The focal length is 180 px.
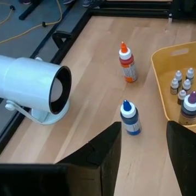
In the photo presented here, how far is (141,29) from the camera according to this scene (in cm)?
58.3

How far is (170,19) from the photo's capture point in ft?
1.824

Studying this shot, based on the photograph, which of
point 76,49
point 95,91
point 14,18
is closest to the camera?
point 95,91

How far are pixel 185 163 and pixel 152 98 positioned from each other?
14.33 inches

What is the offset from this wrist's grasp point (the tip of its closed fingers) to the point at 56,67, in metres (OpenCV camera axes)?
(-0.109, -0.081, 0.269)

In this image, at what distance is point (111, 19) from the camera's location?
0.660 m

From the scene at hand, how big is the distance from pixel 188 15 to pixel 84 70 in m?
0.377

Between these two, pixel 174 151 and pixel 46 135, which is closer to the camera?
pixel 174 151

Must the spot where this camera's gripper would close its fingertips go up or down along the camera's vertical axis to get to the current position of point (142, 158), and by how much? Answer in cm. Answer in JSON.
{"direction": "down", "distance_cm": 10.4}

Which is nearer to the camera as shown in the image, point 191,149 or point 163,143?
point 191,149

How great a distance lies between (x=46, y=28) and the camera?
2496 mm

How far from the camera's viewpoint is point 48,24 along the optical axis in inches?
99.49

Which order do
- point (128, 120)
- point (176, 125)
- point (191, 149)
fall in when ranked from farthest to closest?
1. point (128, 120)
2. point (176, 125)
3. point (191, 149)

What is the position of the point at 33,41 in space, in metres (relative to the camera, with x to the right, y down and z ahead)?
(-0.795, -0.710, 2.388)

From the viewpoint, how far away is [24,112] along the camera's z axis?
42.1 cm

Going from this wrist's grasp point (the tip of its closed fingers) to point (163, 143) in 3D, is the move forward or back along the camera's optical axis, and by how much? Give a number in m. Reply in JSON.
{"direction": "forward", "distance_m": 0.249}

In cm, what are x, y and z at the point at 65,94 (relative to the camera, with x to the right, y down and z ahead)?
(-7.5, -0.8, 43.6)

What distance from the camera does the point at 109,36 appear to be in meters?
0.609

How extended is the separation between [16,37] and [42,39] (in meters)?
0.418

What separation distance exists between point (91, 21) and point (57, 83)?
393 millimetres

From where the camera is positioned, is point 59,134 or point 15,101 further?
point 59,134

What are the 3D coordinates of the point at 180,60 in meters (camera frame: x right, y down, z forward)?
(0.197, -0.092, 0.400)

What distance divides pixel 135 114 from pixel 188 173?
0.831ft

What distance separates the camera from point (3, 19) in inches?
115.74

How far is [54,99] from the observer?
397 mm

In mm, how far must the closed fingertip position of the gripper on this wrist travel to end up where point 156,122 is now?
300

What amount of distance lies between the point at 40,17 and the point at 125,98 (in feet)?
8.779
